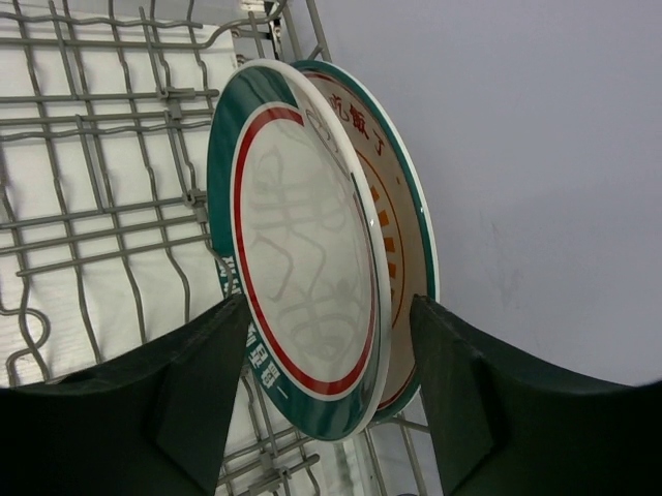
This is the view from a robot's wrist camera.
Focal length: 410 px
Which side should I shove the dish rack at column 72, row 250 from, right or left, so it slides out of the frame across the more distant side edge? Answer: left
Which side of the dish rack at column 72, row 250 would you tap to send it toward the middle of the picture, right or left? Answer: left
